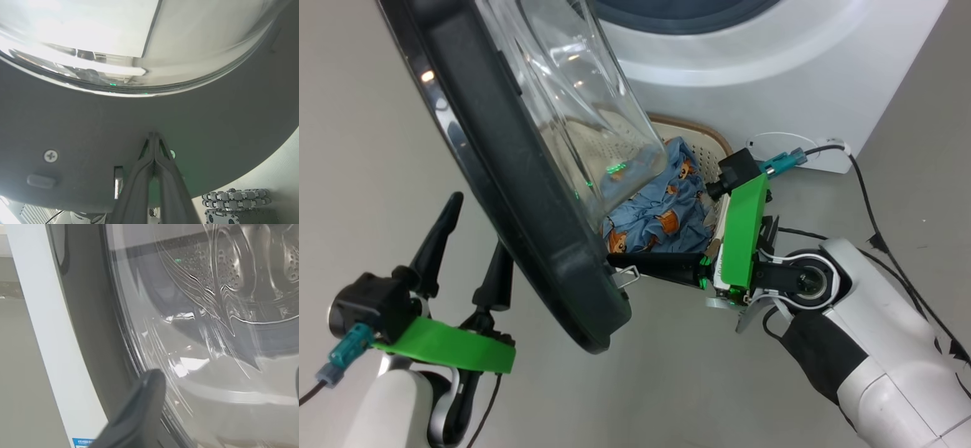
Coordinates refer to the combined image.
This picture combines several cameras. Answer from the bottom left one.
Depth reading at the spot at pixel (21, 320)?
A. 82.6cm
B. 42.1cm
C. 59.0cm
D. 115.7cm
-> D
How distant is the spot at pixel (21, 320) from the spot at pixel (87, 428)?
A. 70.7cm
B. 38.6cm
-> A
From this vantage point, how far off is the spot at pixel (87, 428)?
A. 38.6cm
B. 54.3cm
-> B
Tell me which of the spot at pixel (58, 426) and the spot at pixel (65, 330) is more distant from the lens.
A. the spot at pixel (65, 330)
B. the spot at pixel (58, 426)
-> B
Which one is more distant from the lens: the spot at pixel (3, 353) or the spot at pixel (36, 263)?
A. the spot at pixel (3, 353)
B. the spot at pixel (36, 263)
-> A
What's the camera depth reading for the spot at pixel (49, 322)?
A. 30.5cm
B. 20.6cm
C. 45.2cm
D. 67.0cm
-> C
